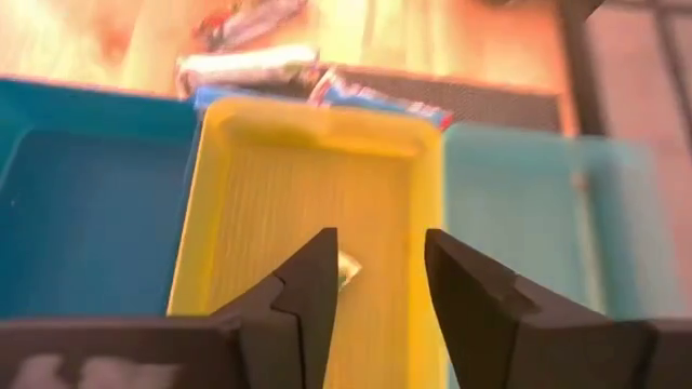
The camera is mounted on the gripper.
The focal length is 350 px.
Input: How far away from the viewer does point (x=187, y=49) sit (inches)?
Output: 14 inches.
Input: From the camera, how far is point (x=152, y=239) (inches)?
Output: 12 inches.
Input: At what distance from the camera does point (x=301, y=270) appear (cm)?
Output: 8 centimeters.
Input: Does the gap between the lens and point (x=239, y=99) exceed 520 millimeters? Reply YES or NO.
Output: NO.
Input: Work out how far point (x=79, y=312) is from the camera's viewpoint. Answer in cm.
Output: 28 centimeters.
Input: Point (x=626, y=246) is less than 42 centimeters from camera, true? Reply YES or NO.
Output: YES.
